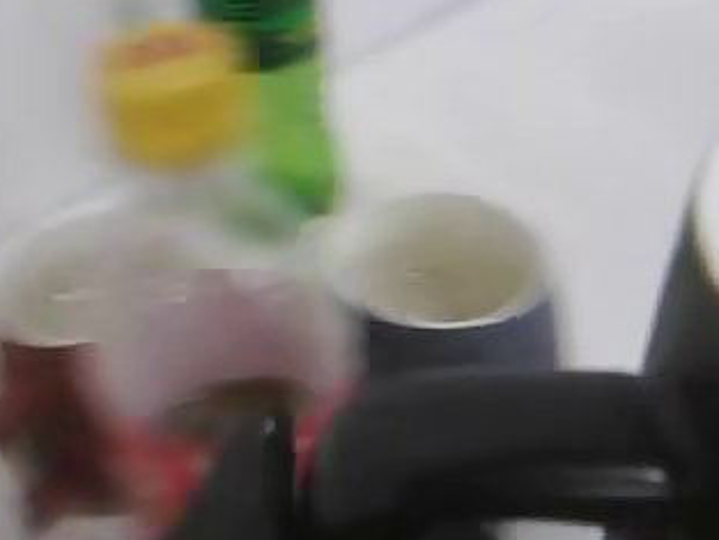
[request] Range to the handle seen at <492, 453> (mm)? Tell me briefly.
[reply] 80mm from the camera.
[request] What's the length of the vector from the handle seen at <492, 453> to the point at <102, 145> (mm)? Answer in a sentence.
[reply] They're about 542mm apart.
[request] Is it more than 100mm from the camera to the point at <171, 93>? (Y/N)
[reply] Y
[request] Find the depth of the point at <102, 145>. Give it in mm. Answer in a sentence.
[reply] It's roughly 595mm from the lens.
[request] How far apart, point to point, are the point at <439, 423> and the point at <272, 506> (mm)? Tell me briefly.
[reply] Somewhere around 21mm.
